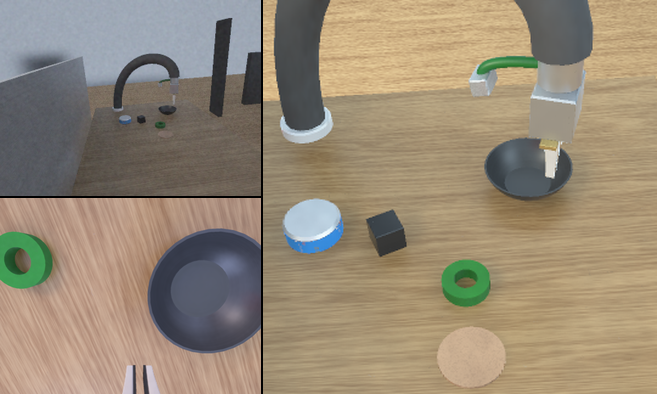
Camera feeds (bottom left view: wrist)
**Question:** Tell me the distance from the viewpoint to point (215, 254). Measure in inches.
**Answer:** 8.2 in

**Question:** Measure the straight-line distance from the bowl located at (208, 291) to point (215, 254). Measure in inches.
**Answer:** 1.8 in

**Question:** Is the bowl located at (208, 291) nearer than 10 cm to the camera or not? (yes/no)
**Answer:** no

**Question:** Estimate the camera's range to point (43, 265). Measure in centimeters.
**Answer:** 21.0 cm

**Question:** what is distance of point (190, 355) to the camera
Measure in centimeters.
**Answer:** 25.0 cm

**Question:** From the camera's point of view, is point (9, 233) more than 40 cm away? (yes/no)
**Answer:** no

